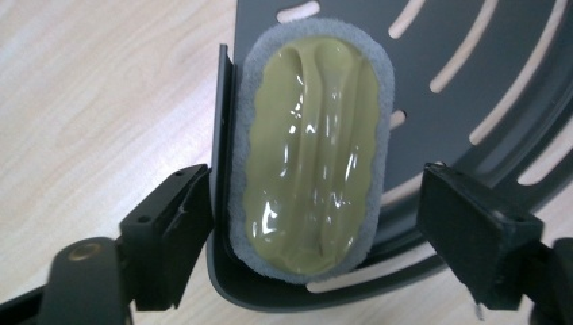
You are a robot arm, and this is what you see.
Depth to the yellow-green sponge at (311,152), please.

Approx. 0.131 meters.

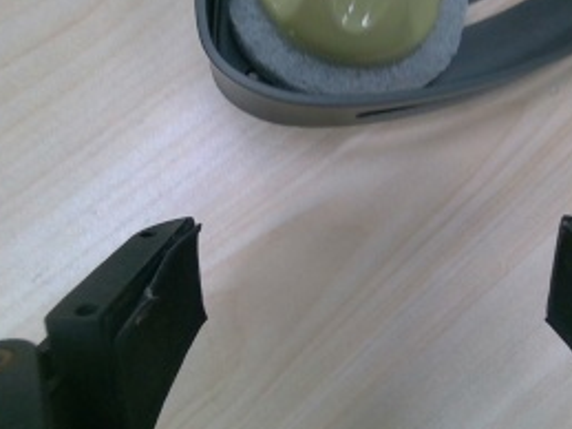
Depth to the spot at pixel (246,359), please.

Approx. 0.177 meters.

